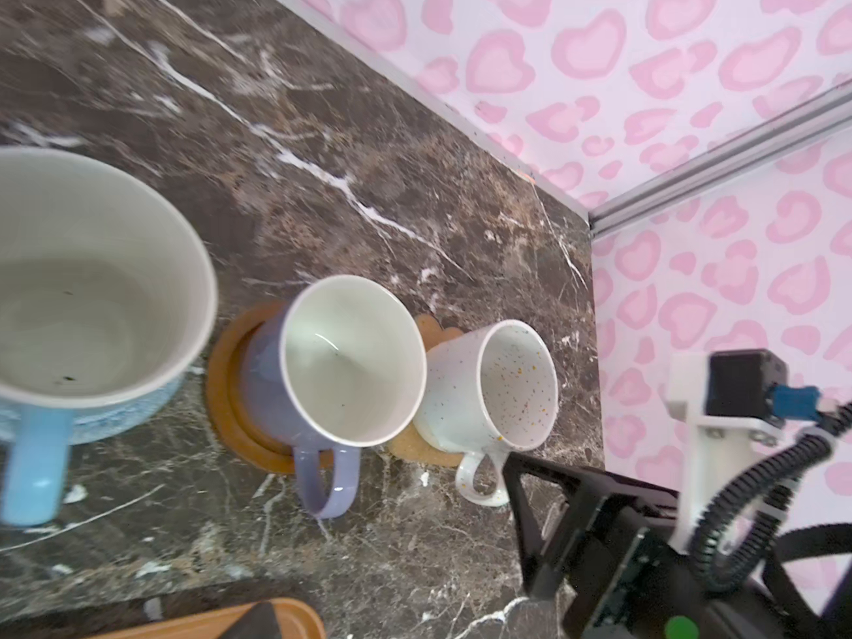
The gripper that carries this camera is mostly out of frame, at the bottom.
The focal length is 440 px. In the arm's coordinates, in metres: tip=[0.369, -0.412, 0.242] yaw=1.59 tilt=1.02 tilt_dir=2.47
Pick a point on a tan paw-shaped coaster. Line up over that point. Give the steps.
Tan paw-shaped coaster: at (410, 444)
Where the gripper would land: (184, 550)
Offset right in the image ≈ 0.146 m
Offset up in the image ≈ 0.066 m
Image right, in the arm's axes = (cos(yaw), sin(yaw)) = (cos(1.59), sin(1.59)) = (-0.019, 1.000)
Image up, in the arm's axes = (-sin(yaw), cos(yaw)) = (-1.000, -0.019)
Move = offset right * image right + offset up * image up = 0.146 * (-0.019, 1.000) + 0.066 * (-1.000, -0.019) = (-0.069, 0.145) m
New position = tip + move = (0.369, -0.412) + (-0.069, 0.145) = (0.300, -0.267) m
Distance to move = sqrt((-0.069)^2 + 0.145^2) = 0.161 m
Lined up to begin with (within 0.02 m)? 0.161 >= 0.02, so no
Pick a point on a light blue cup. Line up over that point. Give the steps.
Light blue cup: at (45, 292)
Where the gripper would land: (184, 550)
Offset right in the image ≈ -0.078 m
Offset up in the image ≈ 0.120 m
Image right, in the arm's axes = (cos(yaw), sin(yaw)) = (cos(1.59), sin(1.59)) = (-0.019, 1.000)
Image up, in the arm's axes = (-sin(yaw), cos(yaw)) = (-1.000, -0.019)
Move = offset right * image right + offset up * image up = -0.078 * (-0.019, 1.000) + 0.120 * (-1.000, -0.019) = (-0.119, -0.080) m
New position = tip + move = (0.369, -0.412) + (-0.119, -0.080) = (0.250, -0.492) m
Distance to move = sqrt((-0.119)^2 + (-0.080)^2) = 0.143 m
Lined up to begin with (within 0.02 m)? 0.143 >= 0.02, so no
